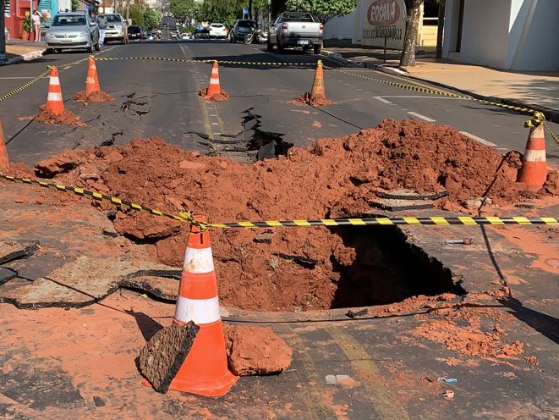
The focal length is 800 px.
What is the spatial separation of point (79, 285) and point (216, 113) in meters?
9.49

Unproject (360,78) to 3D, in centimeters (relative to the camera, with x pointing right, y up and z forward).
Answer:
(236, 385, 2399)

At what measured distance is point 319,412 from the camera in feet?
12.8

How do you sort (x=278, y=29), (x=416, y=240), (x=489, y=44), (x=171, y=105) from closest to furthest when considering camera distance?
(x=416, y=240), (x=171, y=105), (x=489, y=44), (x=278, y=29)

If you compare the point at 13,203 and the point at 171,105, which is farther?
the point at 171,105

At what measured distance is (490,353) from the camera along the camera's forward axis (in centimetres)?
474

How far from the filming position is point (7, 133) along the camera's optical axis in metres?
11.9

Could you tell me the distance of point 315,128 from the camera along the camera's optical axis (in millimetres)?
13128

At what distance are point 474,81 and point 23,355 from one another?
2065 centimetres

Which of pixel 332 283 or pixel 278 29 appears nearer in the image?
pixel 332 283

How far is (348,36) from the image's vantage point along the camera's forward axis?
5613 centimetres

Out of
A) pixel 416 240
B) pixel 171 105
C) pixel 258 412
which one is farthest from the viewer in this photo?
pixel 171 105

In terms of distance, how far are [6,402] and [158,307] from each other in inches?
64.6

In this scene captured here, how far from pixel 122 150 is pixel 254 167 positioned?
164 centimetres

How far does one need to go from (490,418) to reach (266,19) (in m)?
79.0

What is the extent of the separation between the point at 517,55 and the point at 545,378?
24764 millimetres

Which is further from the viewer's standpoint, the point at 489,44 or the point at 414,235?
the point at 489,44

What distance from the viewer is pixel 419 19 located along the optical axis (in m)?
29.1

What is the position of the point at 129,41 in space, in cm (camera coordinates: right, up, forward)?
(-1202, 1351, 6445)

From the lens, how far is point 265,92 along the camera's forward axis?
60.5 ft

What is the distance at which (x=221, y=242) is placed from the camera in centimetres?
797

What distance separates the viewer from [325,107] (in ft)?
53.1

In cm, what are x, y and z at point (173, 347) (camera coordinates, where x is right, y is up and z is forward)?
(-54, -70, 407)
